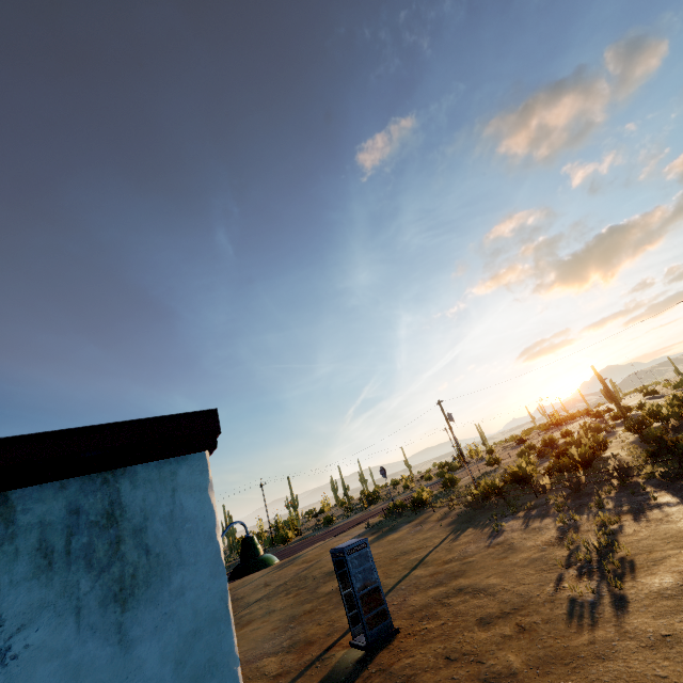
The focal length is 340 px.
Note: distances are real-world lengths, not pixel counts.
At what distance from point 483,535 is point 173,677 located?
19838 millimetres

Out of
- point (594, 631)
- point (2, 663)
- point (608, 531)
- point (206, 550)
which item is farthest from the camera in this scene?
point (608, 531)

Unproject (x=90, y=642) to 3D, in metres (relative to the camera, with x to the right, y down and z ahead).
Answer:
(-1.21, 1.45, 1.65)

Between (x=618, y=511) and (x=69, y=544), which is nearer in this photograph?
(x=69, y=544)

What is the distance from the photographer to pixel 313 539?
3834 cm

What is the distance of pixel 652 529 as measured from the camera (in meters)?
11.5

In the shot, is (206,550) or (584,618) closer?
(206,550)

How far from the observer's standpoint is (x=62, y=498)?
1853 mm

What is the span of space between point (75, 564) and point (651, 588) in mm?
11985

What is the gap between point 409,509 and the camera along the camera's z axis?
114ft

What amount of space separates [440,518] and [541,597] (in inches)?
688

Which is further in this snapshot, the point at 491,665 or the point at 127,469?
the point at 491,665

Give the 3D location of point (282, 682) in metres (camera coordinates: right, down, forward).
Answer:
(-1.73, 9.98, 9.99)

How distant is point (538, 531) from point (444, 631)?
829 cm

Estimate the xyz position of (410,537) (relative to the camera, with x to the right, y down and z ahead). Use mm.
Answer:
(4645, 13216, 23047)

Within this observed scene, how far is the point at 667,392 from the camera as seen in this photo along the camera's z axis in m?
76.7

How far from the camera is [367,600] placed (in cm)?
1060

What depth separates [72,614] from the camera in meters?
1.66

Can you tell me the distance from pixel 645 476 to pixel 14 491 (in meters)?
24.5

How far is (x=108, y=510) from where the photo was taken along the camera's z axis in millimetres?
1921

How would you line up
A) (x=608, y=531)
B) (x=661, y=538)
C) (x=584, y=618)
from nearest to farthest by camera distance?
(x=584, y=618) → (x=661, y=538) → (x=608, y=531)

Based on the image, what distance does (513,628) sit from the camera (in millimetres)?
8664

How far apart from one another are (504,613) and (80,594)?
11618mm
